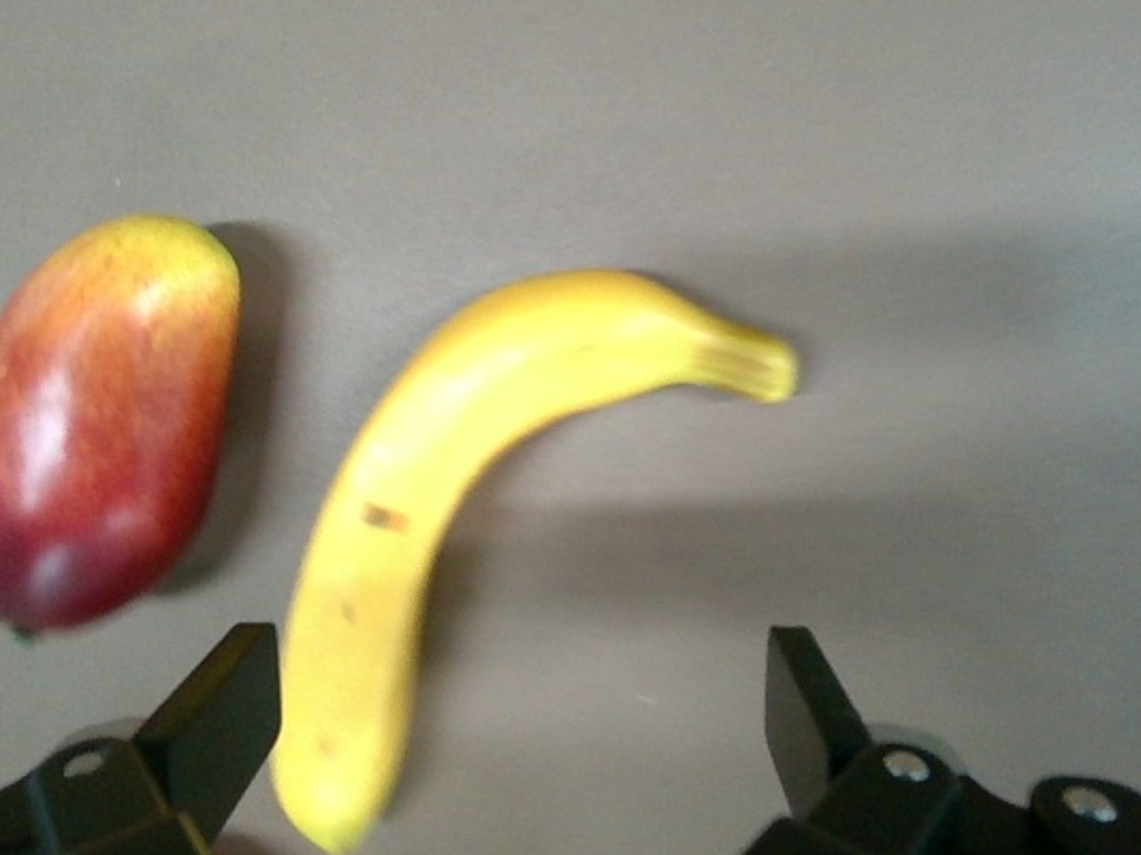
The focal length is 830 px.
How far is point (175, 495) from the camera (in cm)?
21.9
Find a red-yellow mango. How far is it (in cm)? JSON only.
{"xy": [88, 414], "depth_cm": 20.5}
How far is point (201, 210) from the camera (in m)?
0.254
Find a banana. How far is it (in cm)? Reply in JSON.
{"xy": [461, 478], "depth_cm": 21.2}
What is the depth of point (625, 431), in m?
0.237
